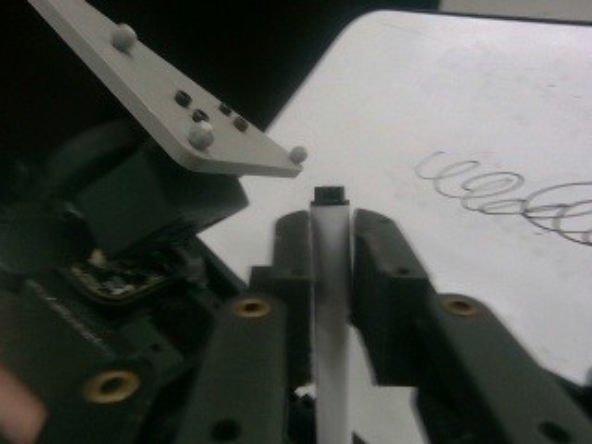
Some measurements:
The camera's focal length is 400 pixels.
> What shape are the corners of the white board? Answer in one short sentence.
The visible corner of the white board is rounded.
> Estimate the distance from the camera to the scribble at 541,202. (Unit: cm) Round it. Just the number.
22
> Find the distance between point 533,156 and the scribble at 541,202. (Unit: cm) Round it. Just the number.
3
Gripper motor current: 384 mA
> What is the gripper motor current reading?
384 mA
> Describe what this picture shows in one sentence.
A dark gripper holds a white marker-like stick with a black end over a white surface that has a looping dark line on it, with a grey plate bearing small round knobs at the upper left.
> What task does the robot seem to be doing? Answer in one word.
Drawing
